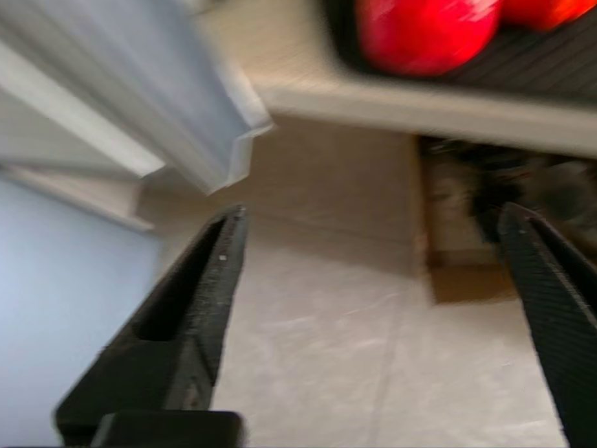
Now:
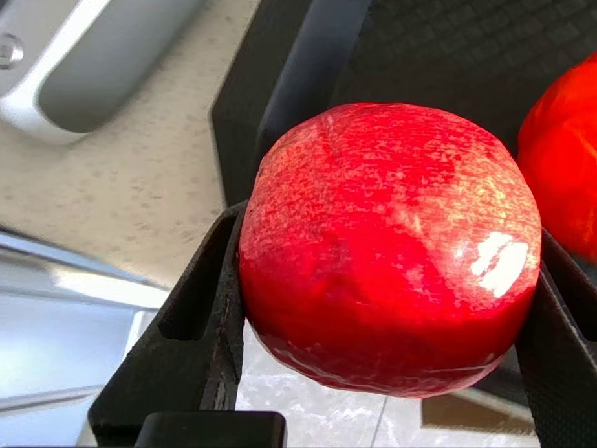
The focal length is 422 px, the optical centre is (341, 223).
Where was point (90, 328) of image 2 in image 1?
[117, 294]
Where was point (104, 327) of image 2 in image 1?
[129, 294]
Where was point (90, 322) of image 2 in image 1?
[118, 288]
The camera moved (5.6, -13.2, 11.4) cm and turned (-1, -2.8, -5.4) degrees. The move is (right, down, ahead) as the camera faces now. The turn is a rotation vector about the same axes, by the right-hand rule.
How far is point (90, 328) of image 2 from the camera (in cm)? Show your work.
Same point in image 1: (117, 294)
Lens distortion: small
Corrected for the turn = (117, 294) rotated by (1, 2.8, 5.4) degrees = (138, 265)
Disparity in y = 265 − 328 = -63 px
Pixels from centre = 265 − 223 = 42 px
Depth = (focal length × move down − pixels from centre × move ahead) / disparity = (422 × (-13.2) − 42 × 11.4) / (-63) = (-5570.4 − 478.8) / (-63) = -6049.2 / (-63) = 96.0 cm
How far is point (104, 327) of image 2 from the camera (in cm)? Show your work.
Same point in image 1: (129, 294)
Lens distortion: small
Corrected for the turn = (129, 294) rotated by (1, 2.8, 5.4) degrees = (149, 266)
Disparity in y = 266 − 327 = -61 px
Pixels from centre = 266 − 223 = 43 px
Depth = (focal length × move down − pixels from centre × move ahead) / disparity = (422 × (-13.2) − 43 × 11.4) / (-61) = (-5570.4 − 490.2) / (-61) = -6060.6 / (-61) = 99.4 cm
